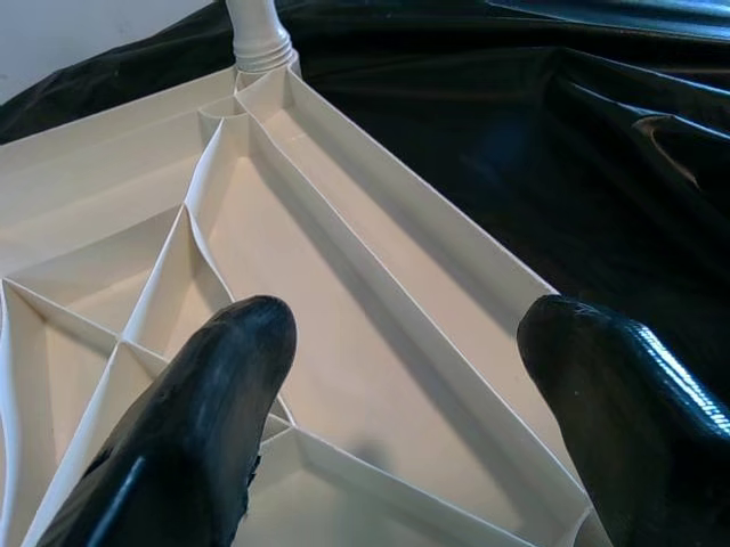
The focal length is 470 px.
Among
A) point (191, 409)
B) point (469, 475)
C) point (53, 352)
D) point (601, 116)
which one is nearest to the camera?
point (191, 409)

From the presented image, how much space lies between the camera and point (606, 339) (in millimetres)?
73

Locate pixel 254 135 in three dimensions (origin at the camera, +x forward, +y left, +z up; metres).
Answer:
(0.320, 0.082, 0.093)

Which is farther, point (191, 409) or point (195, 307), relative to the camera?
point (195, 307)

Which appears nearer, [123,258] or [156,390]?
[156,390]

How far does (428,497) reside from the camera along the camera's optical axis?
152mm

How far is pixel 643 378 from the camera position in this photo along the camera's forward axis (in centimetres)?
6.5

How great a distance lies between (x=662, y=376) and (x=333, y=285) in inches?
7.11

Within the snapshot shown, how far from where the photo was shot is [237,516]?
0.075 m

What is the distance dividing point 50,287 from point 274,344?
0.199 metres

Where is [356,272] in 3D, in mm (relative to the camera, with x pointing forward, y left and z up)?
(235, 9, -1)

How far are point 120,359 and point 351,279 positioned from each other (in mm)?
108

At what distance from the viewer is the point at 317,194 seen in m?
0.257

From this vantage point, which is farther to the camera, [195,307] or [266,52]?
[266,52]

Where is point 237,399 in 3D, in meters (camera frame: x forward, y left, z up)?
(0.072, 0.021, -0.020)

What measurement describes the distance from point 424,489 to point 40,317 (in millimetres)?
205

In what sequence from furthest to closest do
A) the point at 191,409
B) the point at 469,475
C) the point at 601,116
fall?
the point at 601,116
the point at 469,475
the point at 191,409

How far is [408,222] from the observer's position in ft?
0.835

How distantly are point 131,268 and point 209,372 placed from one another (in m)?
0.206

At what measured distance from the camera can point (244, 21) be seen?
0.322 meters

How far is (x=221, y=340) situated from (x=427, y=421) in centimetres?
12.6

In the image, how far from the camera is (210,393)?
2.53 inches

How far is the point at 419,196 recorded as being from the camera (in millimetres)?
243
